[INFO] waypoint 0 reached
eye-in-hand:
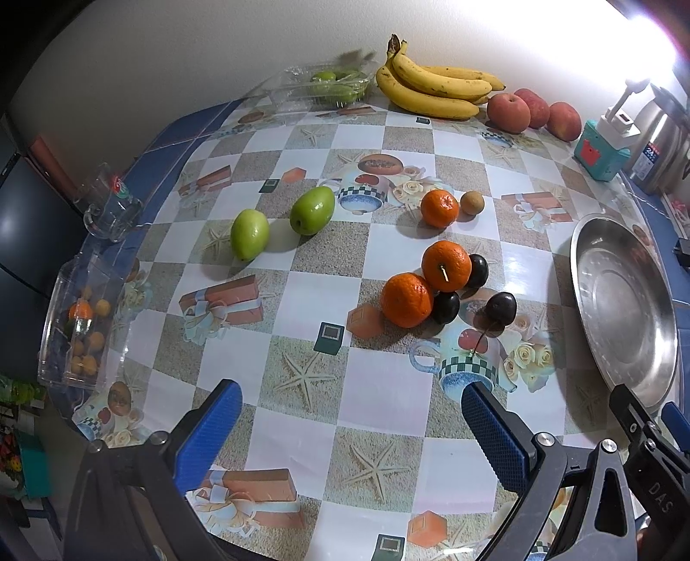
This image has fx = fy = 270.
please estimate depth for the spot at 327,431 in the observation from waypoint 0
Around 182 mm
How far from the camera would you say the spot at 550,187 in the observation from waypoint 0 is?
Around 250 mm
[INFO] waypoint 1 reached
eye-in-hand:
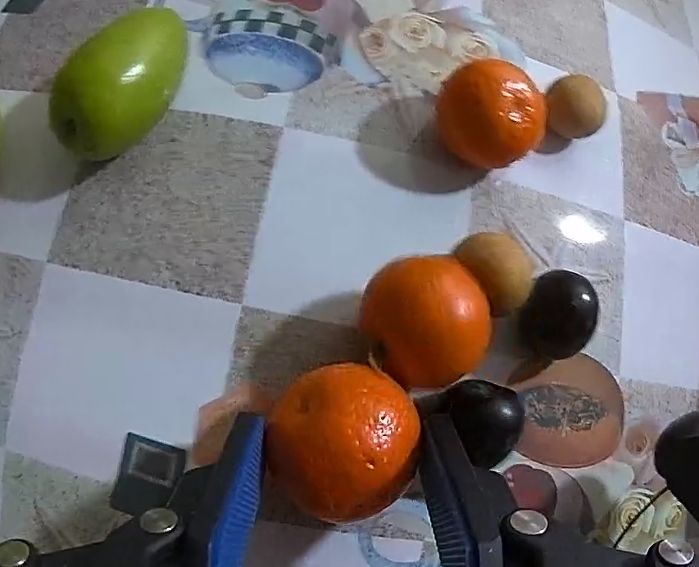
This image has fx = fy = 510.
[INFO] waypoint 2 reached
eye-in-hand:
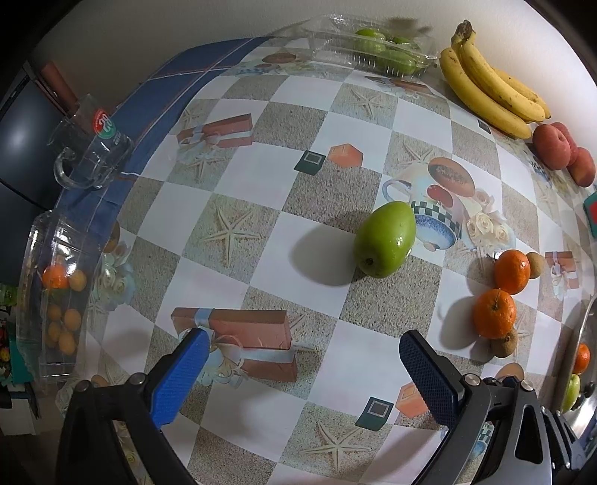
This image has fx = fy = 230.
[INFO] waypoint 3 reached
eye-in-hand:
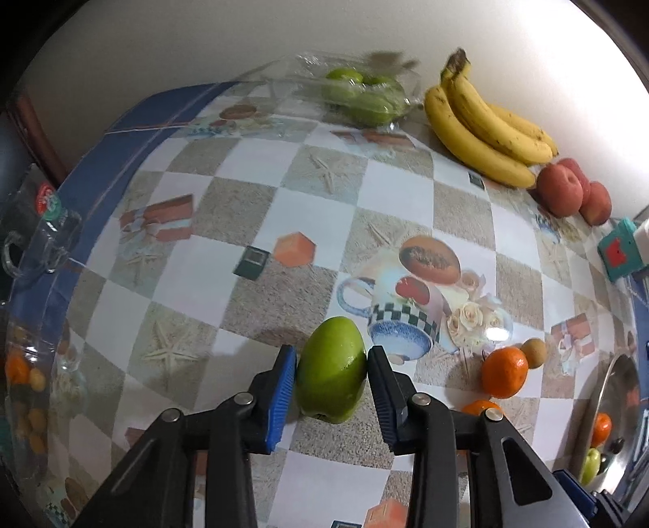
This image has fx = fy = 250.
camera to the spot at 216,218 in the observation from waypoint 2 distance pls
Around 176 mm
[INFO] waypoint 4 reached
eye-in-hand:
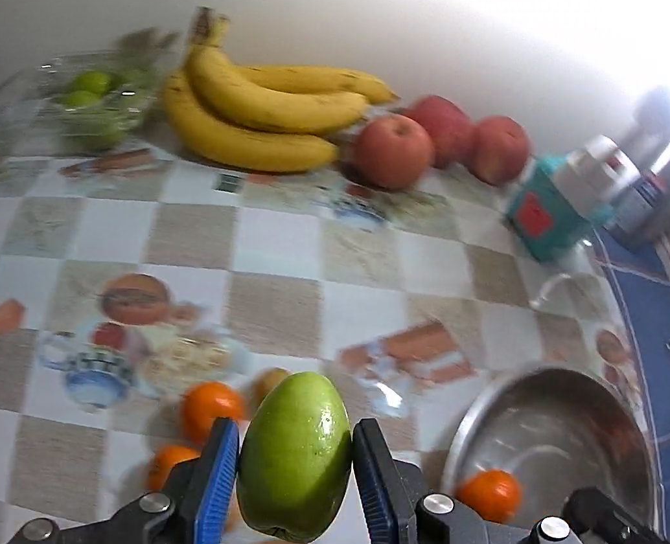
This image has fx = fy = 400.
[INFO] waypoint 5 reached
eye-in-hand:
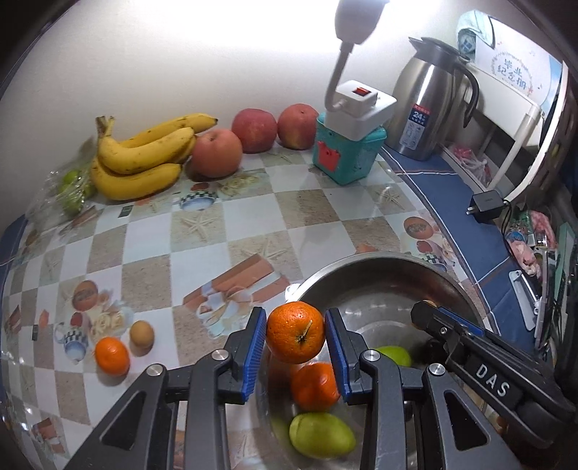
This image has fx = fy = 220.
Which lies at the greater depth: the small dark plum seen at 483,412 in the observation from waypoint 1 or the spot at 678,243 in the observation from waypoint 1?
The spot at 678,243 in the observation from waypoint 1
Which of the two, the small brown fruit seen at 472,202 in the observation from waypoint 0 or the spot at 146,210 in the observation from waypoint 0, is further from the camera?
The spot at 146,210 in the observation from waypoint 0
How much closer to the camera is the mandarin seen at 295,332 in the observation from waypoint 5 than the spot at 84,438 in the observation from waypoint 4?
78 mm
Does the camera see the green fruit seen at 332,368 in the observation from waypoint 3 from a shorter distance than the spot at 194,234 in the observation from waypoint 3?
Yes
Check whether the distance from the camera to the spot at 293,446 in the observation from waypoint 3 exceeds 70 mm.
Yes
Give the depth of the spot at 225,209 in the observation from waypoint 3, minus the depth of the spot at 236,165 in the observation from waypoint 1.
31 mm
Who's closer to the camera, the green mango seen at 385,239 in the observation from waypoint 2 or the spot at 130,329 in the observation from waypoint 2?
The green mango seen at 385,239 in the observation from waypoint 2
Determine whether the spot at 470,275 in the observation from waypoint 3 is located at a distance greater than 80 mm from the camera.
Yes
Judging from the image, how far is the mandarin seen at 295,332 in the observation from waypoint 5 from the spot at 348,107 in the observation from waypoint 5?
Around 215 mm
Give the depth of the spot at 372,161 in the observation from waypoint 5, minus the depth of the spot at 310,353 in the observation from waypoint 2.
143 mm
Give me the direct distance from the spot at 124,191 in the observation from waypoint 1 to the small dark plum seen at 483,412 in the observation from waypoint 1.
Around 128 mm
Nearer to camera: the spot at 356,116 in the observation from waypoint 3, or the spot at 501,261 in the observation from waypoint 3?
The spot at 501,261 in the observation from waypoint 3
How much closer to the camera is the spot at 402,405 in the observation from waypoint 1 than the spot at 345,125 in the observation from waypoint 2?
76 mm
